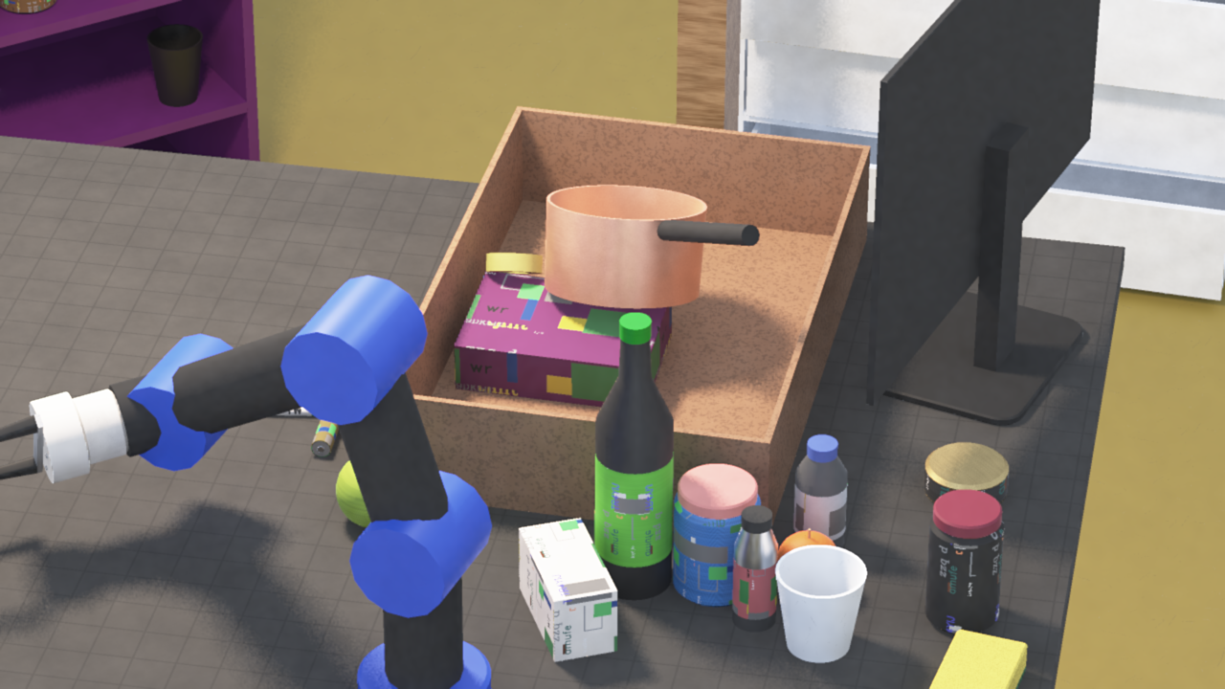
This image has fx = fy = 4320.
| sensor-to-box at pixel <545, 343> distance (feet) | 14.9 |
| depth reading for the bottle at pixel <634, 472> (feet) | 13.7 |
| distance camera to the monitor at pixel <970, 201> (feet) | 14.6 |
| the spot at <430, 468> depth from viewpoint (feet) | 13.0 |
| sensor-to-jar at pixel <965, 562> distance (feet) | 13.6 |
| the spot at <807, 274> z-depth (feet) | 15.6 |
